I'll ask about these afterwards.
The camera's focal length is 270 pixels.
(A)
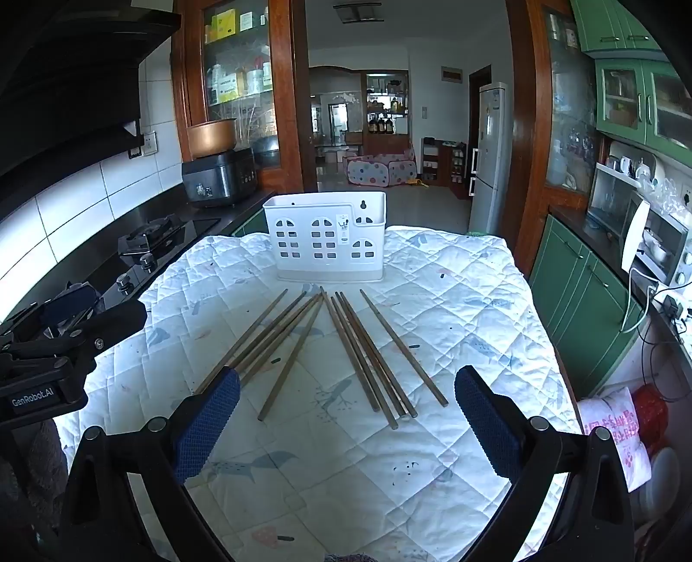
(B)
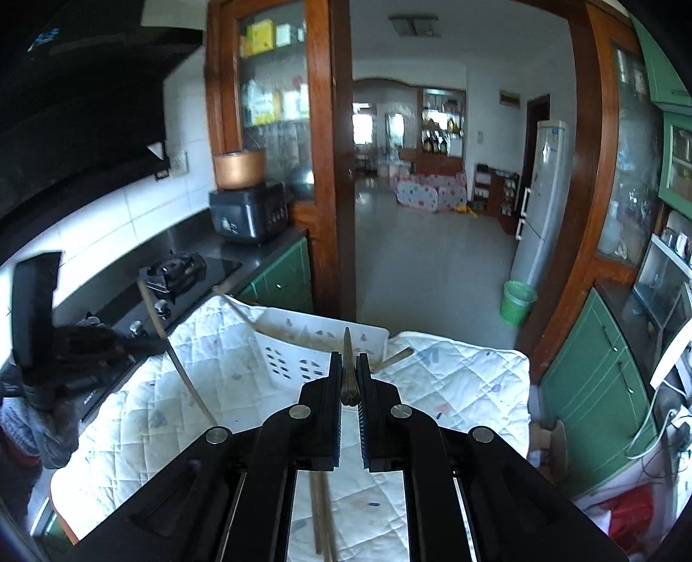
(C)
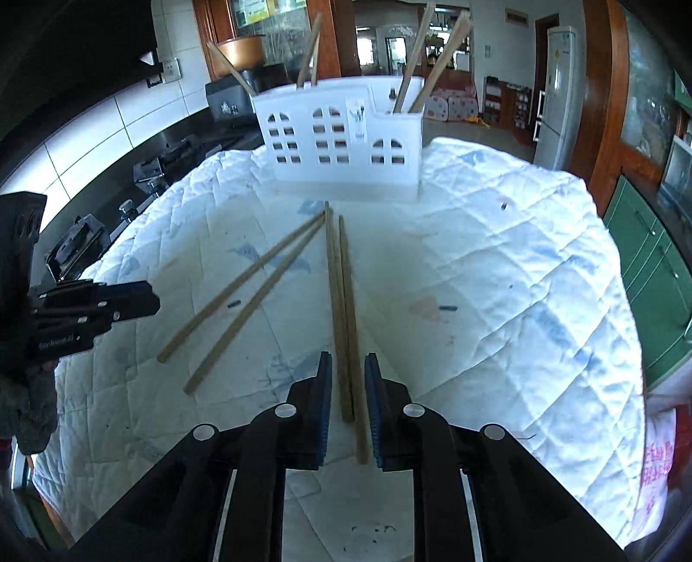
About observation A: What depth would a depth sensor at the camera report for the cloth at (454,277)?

Approximately 45.5 cm

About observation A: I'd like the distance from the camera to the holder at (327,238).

Approximately 41.4 cm

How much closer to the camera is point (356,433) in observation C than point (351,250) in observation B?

126.9 cm

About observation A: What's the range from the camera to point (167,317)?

Approximately 40.5 cm

